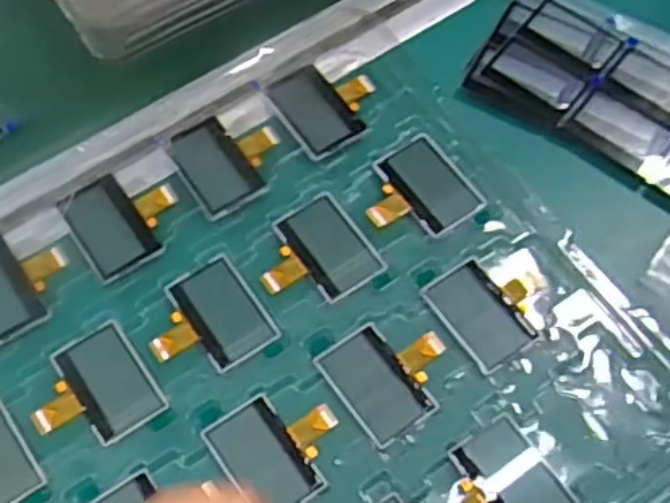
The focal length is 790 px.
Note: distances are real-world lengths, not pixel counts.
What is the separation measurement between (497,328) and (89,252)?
0.588 ft

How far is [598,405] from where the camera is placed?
324 millimetres

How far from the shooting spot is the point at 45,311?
0.327 metres

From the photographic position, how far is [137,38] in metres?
0.392

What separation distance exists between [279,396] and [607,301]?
0.146m

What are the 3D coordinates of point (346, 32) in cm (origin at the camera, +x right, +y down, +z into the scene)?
(0.5, -10.9, 40.8)

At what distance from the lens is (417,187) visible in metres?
0.367

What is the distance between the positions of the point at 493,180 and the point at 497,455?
127 mm

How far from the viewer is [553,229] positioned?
36.0 centimetres

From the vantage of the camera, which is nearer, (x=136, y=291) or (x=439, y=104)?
(x=136, y=291)

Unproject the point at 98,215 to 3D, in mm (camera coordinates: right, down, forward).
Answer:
(-105, -16, 349)

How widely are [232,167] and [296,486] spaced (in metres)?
0.147

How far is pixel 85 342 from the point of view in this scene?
323 millimetres

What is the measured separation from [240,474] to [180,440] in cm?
2.7

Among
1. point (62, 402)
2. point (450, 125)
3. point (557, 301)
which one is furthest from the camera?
point (450, 125)

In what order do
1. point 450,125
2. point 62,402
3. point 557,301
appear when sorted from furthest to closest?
point 450,125, point 557,301, point 62,402

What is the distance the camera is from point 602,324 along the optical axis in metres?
0.340

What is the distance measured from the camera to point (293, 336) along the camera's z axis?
331 mm

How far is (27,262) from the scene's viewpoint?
13.28 inches

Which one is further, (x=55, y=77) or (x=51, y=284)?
(x=55, y=77)

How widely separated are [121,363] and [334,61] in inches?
7.17

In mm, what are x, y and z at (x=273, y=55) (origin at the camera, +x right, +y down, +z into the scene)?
(-30, -95, 395)

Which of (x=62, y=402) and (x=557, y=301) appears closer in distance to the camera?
(x=62, y=402)
